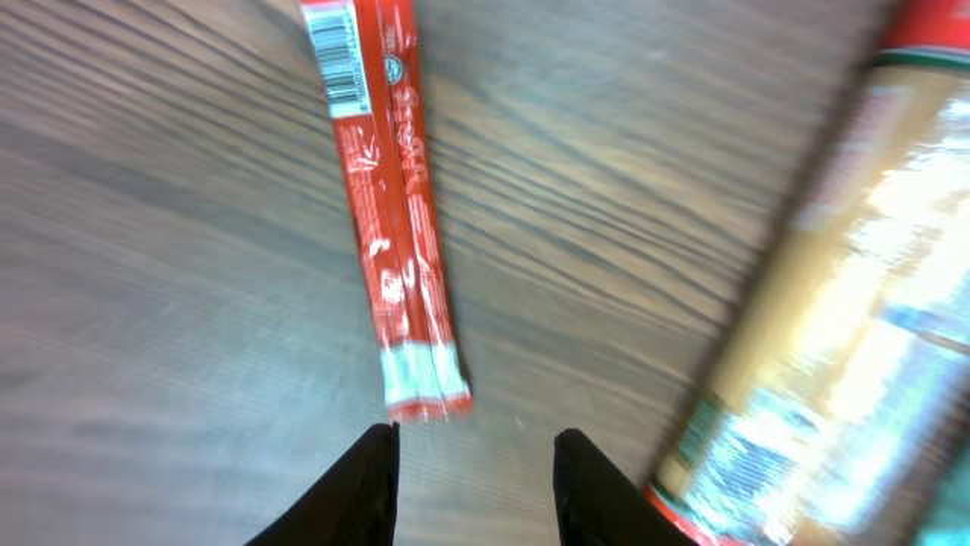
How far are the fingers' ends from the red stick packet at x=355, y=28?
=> around 12.8 cm
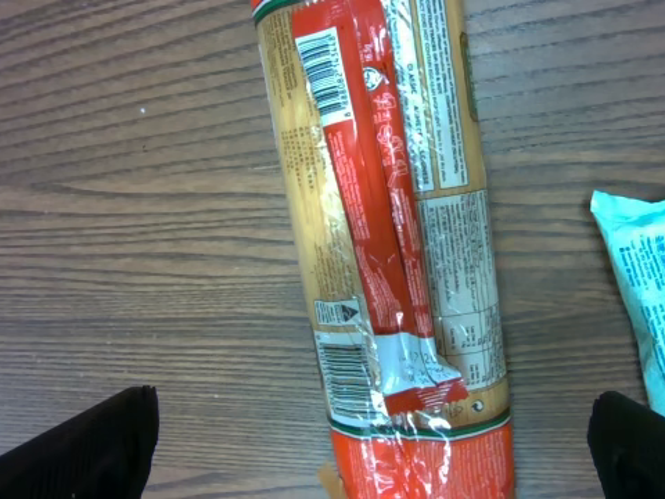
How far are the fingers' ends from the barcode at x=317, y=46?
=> around 12.7 cm
